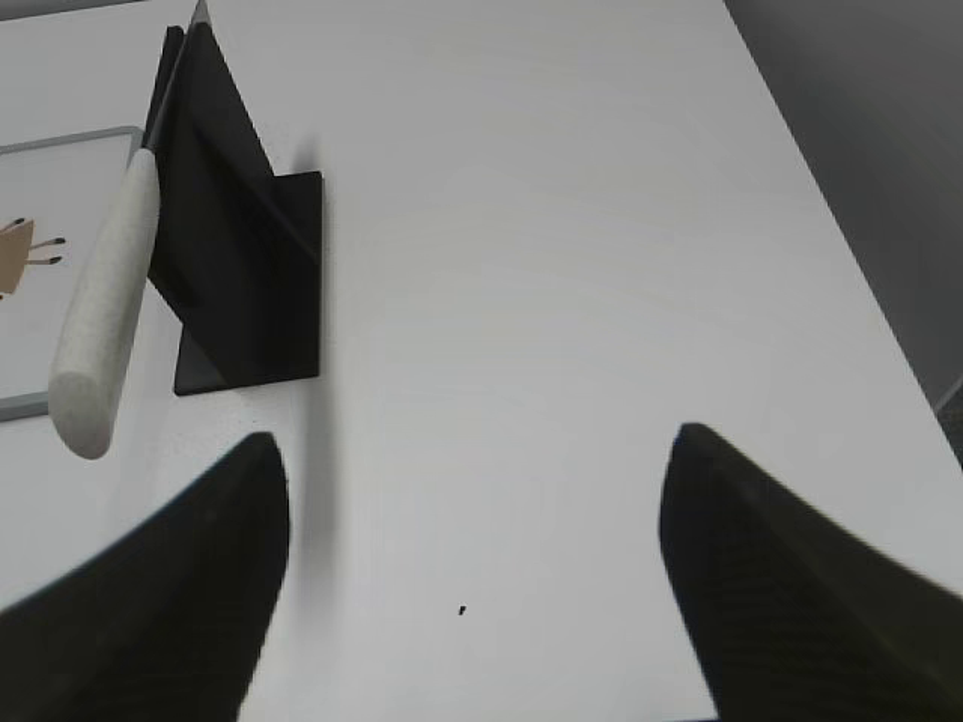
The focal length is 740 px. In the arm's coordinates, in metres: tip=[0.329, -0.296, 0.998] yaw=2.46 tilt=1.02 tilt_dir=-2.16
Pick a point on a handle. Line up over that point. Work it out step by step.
Handle: at (88, 372)
Going straight down, the gripper lands at: (553, 693)
Gap right in the picture ≈ -0.133 m
Gap up in the picture ≈ 0.077 m
Picture right, in the arm's axes = (cos(yaw), sin(yaw)) = (cos(2.46), sin(2.46)) = (-0.777, 0.630)
Picture up, in the arm's axes = (-sin(yaw), cos(yaw)) = (-0.630, -0.777)
Move = gap right × picture right + gap up × picture up = -0.133 × (-0.777, 0.630) + 0.077 × (-0.630, -0.777) = (0.055, -0.144) m
New position = tip + move = (0.329, -0.296) + (0.055, -0.144) = (0.384, -0.440) m
Length of the move = √(0.055² + (-0.144)²) = 0.154 m
Already lined up (within 0.02 m)? 0.154 ≥ 0.02, so no
